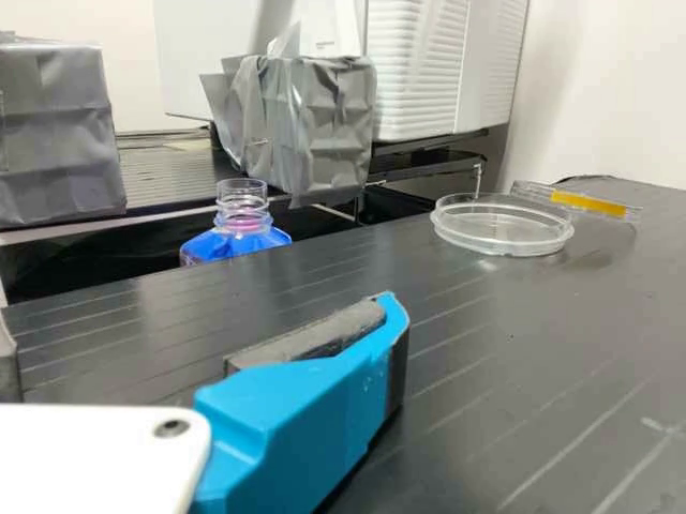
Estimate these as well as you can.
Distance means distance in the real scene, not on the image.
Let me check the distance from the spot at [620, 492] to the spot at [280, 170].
They're about 360mm apart.
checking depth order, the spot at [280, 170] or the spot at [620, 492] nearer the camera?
The spot at [620, 492] is nearer the lens.
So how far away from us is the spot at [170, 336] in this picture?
Around 199mm.
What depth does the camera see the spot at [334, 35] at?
Roughly 403mm from the viewpoint.
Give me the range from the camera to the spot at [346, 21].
Depth: 400mm.
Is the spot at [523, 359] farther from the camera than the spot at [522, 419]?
Yep
